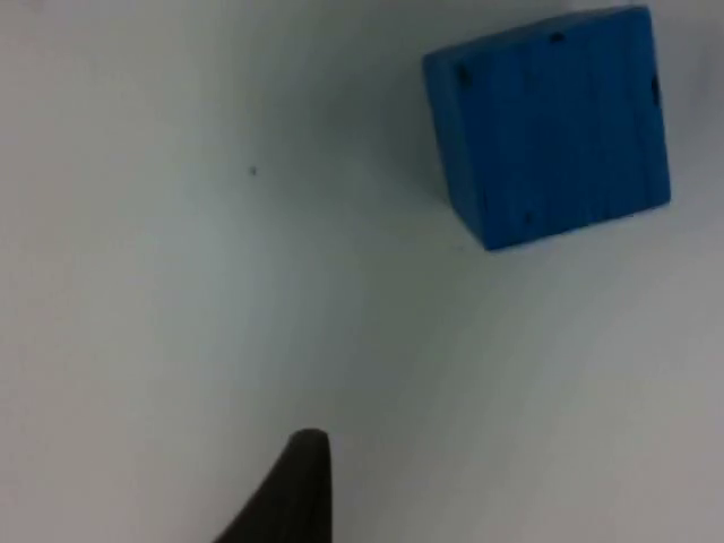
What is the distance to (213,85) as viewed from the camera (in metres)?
0.21

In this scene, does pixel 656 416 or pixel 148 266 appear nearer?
pixel 148 266

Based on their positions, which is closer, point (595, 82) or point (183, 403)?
point (595, 82)

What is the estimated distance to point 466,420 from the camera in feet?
0.81

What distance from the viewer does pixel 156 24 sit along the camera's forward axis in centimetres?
20.2

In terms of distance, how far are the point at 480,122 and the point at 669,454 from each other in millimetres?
159

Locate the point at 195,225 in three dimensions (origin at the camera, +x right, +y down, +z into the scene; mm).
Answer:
(-53, -21, 221)

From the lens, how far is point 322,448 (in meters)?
0.11

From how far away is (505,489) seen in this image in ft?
0.85

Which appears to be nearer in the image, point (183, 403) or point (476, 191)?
point (476, 191)

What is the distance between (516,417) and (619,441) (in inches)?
1.58

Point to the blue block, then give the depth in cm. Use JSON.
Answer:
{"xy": [549, 126], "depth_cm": 17.0}

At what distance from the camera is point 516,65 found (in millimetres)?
166

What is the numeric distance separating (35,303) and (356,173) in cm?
11.2

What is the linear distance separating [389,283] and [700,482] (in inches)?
5.65

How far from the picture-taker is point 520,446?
253mm

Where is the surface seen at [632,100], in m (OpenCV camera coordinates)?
(0.067, -0.047, 0.171)

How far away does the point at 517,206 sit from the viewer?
176mm
